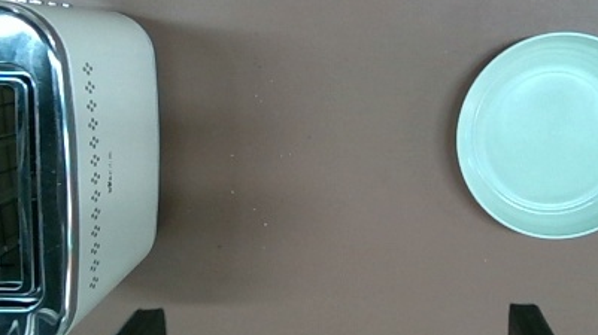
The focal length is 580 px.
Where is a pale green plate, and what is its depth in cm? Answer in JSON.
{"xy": [559, 136], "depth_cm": 56.3}
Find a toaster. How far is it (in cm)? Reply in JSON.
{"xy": [26, 96], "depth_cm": 37.1}
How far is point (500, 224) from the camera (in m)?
0.580
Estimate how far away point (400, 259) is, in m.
0.582
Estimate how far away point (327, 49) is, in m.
0.557
